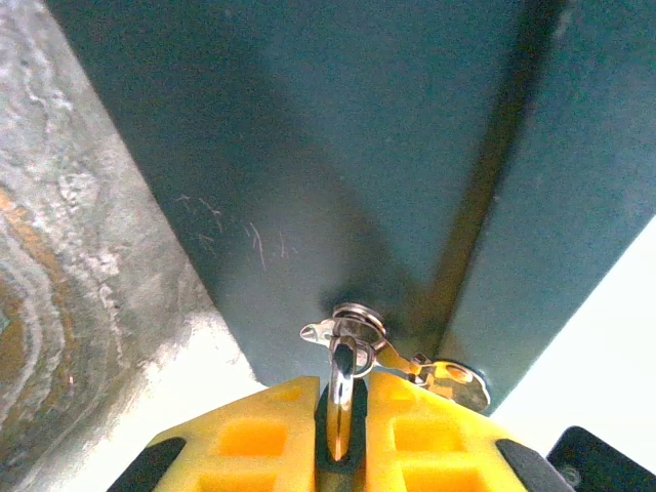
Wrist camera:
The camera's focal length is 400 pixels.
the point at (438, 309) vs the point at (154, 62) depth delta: 0.023 meters
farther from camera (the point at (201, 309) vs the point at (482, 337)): the point at (201, 309)
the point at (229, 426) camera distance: 0.068 meters
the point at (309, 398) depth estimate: 0.077 meters
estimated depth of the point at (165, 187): 0.076 meters
